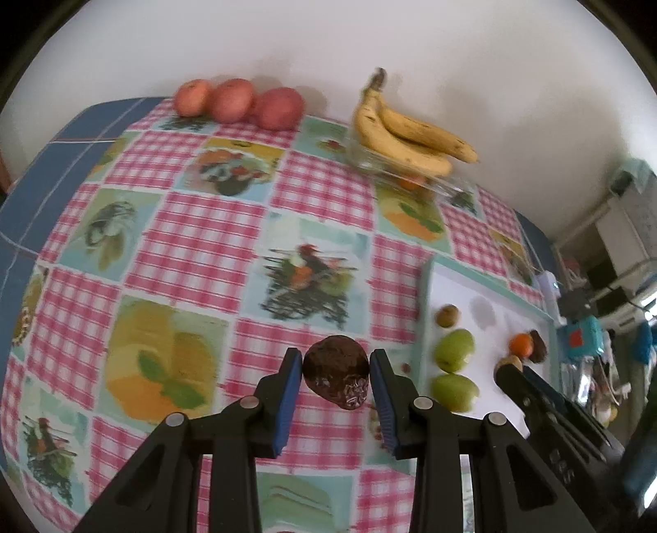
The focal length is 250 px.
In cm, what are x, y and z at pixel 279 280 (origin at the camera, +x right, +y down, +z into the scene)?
(-5.1, -0.8, 23.8)

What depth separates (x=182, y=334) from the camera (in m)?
0.188

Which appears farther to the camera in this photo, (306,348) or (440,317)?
(440,317)

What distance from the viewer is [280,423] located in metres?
0.071

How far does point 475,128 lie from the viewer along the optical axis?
1.177 feet

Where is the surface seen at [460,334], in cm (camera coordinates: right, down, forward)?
(13.1, 4.7, 23.2)

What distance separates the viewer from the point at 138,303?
7.18 inches

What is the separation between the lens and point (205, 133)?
293 millimetres

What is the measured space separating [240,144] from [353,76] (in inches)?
9.10

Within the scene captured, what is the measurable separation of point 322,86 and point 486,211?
39.6 centimetres

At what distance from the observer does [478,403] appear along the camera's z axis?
24.1 cm

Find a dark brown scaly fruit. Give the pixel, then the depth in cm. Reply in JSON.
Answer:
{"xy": [335, 371], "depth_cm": 11.4}

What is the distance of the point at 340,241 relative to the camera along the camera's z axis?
0.902 feet

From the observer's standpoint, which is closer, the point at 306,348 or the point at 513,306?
the point at 306,348

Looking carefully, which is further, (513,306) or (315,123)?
(315,123)

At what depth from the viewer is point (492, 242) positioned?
0.384 meters

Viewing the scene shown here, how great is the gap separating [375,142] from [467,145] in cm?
16.3

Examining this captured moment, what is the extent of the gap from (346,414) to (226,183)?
0.280 meters
